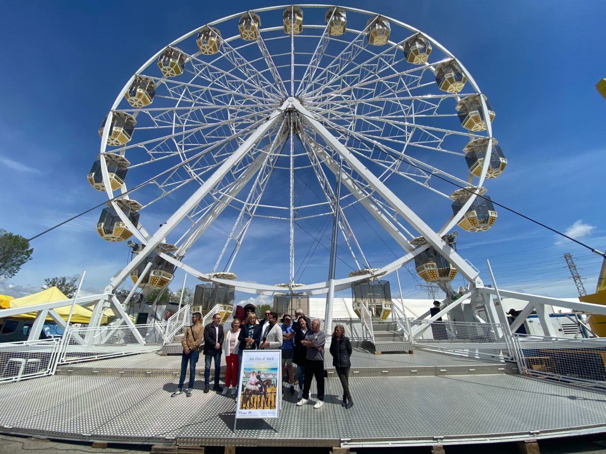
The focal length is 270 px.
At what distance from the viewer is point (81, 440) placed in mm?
3664

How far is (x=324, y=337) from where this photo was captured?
5.01m

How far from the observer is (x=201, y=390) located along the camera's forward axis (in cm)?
541

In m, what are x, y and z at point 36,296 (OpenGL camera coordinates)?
(-17.58, -4.58, -18.05)

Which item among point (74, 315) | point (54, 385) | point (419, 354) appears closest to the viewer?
point (54, 385)

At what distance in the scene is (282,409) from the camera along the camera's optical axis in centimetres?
443

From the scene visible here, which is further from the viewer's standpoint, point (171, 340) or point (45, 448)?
point (171, 340)

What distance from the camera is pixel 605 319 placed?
9906mm

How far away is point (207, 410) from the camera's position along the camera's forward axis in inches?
171

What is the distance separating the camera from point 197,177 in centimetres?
1577

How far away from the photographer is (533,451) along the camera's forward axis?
133 inches

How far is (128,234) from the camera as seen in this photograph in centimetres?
1403

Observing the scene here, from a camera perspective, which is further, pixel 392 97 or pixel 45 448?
pixel 392 97

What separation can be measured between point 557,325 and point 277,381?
66.4ft

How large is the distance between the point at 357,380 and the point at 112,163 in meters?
16.0

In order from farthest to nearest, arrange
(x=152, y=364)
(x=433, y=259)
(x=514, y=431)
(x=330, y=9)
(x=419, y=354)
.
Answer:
1. (x=330, y=9)
2. (x=433, y=259)
3. (x=419, y=354)
4. (x=152, y=364)
5. (x=514, y=431)

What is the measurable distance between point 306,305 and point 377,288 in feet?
14.0

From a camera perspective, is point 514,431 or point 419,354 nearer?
point 514,431

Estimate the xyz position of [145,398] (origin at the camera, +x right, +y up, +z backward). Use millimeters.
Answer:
(-2797, -3058, -4863)

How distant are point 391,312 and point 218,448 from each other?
12.7 m

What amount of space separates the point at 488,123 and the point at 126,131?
65.3ft

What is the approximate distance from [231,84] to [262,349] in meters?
17.2

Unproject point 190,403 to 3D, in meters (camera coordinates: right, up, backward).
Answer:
(-1.90, -2.99, -4.62)
